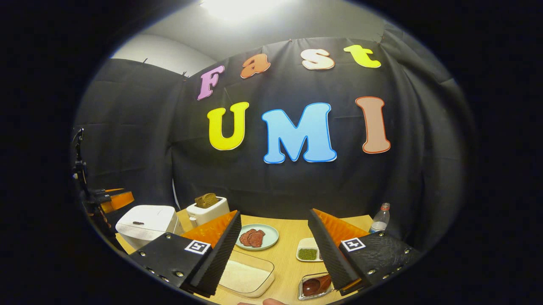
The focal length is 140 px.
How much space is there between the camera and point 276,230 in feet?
1.753

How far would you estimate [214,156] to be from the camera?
0.796 metres

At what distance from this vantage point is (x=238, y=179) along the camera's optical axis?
752mm

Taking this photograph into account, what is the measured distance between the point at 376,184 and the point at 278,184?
20.15 inches

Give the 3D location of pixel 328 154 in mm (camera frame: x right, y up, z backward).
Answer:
(253, 5, -584)

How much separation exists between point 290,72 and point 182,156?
102.2 centimetres

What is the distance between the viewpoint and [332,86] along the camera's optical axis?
561 mm

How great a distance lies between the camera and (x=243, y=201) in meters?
0.749

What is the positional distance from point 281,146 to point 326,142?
0.717ft

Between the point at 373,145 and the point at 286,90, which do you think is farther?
the point at 286,90

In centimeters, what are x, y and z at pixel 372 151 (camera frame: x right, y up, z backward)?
(45.8, 1.9, -50.3)

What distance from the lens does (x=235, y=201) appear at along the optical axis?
0.767 metres

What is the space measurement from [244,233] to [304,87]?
874 millimetres

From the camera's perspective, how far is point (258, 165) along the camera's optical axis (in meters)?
0.714

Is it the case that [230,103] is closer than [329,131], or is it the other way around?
[329,131]

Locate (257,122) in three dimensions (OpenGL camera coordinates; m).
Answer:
(-0.083, 0.202, -0.711)

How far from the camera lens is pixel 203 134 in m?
0.822

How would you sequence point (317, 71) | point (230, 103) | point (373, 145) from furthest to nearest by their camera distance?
point (230, 103)
point (317, 71)
point (373, 145)

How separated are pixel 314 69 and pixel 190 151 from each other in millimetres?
1023

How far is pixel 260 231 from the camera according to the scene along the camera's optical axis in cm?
54.4

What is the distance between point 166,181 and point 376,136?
56.97 inches

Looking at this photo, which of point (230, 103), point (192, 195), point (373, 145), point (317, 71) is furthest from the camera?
point (192, 195)

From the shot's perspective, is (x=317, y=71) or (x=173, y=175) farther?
(x=173, y=175)
